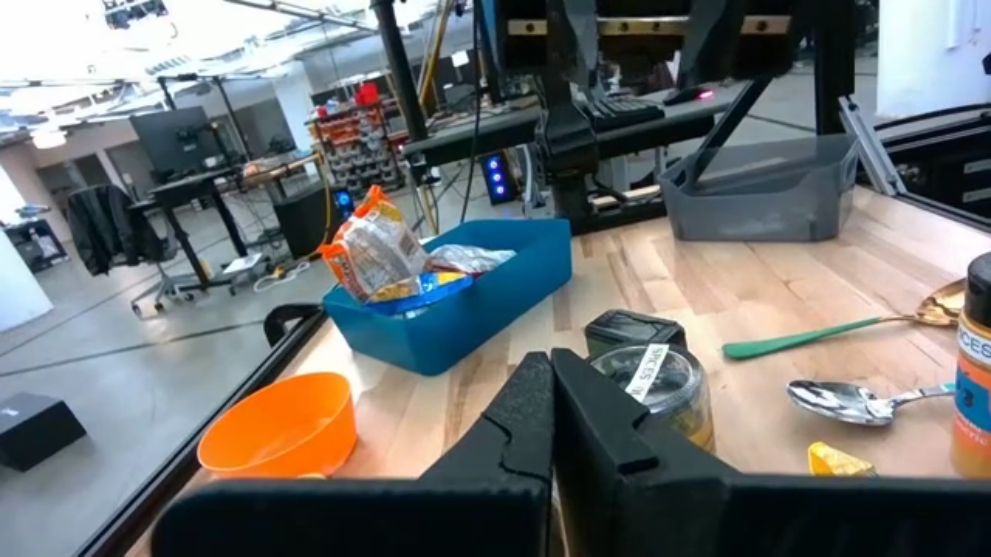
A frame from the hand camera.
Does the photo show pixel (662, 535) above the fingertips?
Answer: No
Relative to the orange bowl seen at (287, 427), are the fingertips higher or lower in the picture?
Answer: Higher
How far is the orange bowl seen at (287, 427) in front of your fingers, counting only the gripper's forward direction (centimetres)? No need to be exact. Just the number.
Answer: 27
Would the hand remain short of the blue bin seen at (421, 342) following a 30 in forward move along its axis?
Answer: No
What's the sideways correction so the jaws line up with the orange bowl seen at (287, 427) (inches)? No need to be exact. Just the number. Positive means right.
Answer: -8
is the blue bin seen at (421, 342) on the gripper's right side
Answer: No
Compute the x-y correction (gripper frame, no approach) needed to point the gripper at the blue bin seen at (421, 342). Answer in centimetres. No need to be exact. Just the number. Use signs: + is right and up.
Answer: -8, -15
